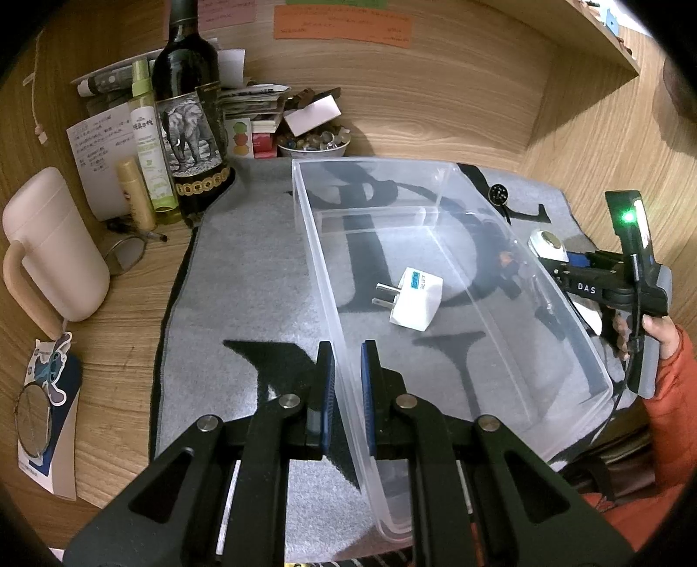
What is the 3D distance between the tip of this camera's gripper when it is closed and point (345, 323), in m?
0.073

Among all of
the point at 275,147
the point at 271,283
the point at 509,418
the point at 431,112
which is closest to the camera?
the point at 509,418

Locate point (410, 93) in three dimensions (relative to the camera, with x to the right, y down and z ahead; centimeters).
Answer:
(10.6, -31.7, 35.9)

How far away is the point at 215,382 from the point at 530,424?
24.0 cm

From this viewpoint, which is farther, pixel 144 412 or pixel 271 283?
pixel 271 283

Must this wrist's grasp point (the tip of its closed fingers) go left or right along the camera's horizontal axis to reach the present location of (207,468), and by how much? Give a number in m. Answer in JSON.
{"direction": "left", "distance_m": 0.034}

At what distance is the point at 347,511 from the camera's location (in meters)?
0.117

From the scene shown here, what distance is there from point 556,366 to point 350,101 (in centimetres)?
43.9

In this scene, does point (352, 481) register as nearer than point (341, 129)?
Yes

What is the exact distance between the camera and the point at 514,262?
7.04 inches

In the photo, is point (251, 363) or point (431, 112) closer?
point (251, 363)

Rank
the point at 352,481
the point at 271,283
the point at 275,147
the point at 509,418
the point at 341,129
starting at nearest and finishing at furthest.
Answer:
the point at 352,481
the point at 509,418
the point at 271,283
the point at 275,147
the point at 341,129

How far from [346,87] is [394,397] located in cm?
43.3

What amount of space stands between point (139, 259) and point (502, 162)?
670 millimetres

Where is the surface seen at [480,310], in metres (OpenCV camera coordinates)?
(0.120, 0.024, 0.220)

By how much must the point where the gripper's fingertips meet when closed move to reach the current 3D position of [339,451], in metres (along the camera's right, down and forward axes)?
(-0.005, 0.069, 0.012)

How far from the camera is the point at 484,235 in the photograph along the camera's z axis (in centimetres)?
20.9

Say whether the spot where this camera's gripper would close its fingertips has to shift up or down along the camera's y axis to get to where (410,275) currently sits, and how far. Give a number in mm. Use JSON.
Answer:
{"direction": "up", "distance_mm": 40}

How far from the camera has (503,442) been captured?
54 millimetres

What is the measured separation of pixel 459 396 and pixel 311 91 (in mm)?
395

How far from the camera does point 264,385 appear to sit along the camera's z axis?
166 mm

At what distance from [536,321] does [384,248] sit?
0.157 meters

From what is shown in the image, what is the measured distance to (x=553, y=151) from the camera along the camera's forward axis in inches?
14.70

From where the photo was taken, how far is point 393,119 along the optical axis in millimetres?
394

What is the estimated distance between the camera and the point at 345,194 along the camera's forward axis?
0.803 feet

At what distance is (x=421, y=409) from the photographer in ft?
0.234

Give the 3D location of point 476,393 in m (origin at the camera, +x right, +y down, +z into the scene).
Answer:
(0.096, 0.082, 0.171)
